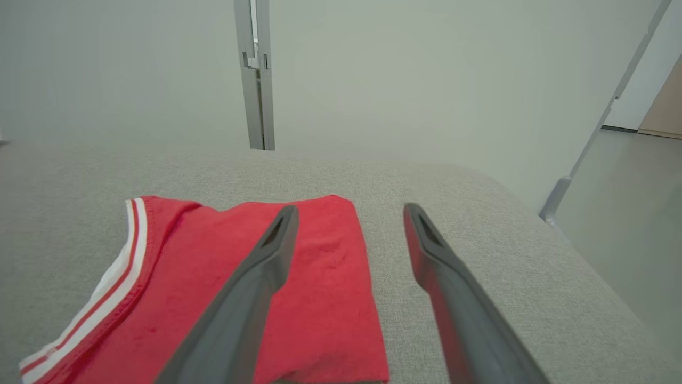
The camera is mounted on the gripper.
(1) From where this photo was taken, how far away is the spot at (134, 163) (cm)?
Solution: around 39.1 centimeters
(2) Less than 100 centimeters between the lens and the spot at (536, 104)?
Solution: yes
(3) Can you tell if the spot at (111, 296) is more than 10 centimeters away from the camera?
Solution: yes
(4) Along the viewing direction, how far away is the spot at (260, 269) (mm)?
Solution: around 78 millimeters
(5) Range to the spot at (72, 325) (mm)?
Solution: around 165 millimeters
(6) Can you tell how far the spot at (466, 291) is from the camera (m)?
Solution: around 0.068 meters
